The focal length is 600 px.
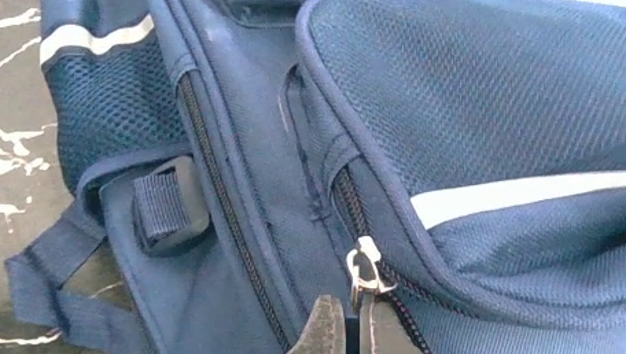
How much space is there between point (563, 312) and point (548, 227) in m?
0.022

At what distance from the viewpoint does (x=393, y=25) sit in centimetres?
18.1

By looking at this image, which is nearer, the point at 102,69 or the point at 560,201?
the point at 560,201

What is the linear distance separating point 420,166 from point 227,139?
0.200 feet

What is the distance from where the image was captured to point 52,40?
242mm

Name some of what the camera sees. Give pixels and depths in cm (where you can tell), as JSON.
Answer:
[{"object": "bag", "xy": [549, 102]}, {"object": "silver zipper slider", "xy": [368, 270], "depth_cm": 15.0}]

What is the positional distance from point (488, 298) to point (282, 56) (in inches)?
4.13

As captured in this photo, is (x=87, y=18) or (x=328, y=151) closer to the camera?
(x=328, y=151)

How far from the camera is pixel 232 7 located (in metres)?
0.210

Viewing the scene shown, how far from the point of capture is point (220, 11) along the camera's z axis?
0.687 feet

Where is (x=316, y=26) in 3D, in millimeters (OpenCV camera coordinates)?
(2, -44, 180)

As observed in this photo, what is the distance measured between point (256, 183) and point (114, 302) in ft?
0.464

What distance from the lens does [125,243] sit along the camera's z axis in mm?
227

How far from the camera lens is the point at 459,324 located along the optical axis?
0.144m

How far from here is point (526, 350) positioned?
0.473 ft

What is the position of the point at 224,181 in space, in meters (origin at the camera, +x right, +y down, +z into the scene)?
(-0.026, 0.002, 0.185)

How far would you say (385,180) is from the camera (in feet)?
0.492

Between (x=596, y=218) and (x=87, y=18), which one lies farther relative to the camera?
(x=87, y=18)
